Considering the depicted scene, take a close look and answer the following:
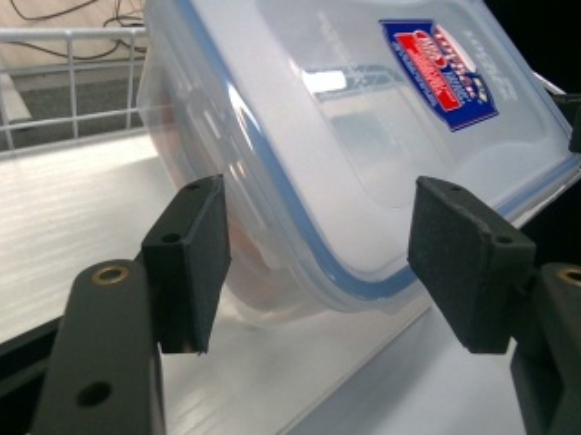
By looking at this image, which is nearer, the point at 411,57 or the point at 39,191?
the point at 411,57

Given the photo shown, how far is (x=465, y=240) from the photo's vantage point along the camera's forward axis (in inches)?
3.47

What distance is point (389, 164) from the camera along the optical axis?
0.17 metres

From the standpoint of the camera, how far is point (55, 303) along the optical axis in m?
0.33

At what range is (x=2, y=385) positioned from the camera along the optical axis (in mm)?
65

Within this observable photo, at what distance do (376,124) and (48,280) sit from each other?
0.31m

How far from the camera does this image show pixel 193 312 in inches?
3.22

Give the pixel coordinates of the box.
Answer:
(345, 136)

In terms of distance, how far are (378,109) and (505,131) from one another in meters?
0.08

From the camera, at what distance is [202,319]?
86 mm

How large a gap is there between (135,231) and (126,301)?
13.64 inches

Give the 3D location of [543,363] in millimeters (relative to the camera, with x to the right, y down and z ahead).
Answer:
(47, 27, 72)

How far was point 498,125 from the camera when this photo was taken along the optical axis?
0.20 m

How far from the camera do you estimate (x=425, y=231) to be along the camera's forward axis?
0.11 meters

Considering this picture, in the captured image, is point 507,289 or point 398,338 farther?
point 398,338

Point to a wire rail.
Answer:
(19, 82)

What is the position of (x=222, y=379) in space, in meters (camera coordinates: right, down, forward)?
(-0.054, 0.130, 0.315)

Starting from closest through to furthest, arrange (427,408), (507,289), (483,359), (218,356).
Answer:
(507,289) → (218,356) → (427,408) → (483,359)

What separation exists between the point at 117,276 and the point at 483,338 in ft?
0.26
